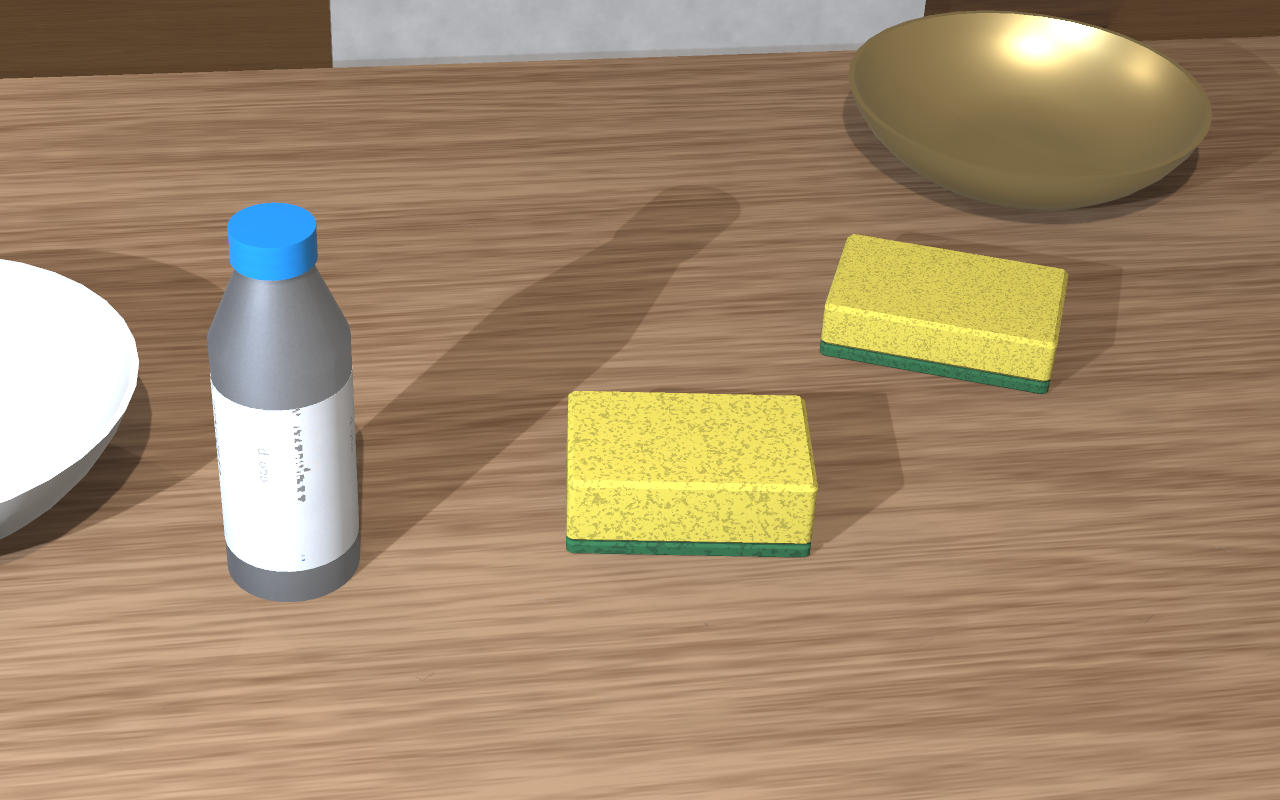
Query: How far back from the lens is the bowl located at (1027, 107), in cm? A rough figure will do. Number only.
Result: 112
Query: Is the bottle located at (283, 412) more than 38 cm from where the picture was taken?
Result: yes
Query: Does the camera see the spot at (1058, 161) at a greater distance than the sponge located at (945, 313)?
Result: yes
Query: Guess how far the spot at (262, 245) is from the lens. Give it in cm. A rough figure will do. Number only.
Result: 70
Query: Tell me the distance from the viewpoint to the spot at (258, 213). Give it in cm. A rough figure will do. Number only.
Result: 72
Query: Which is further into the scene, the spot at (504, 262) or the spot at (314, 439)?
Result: spot at (504, 262)
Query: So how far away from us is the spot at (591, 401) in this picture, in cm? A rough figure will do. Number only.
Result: 83
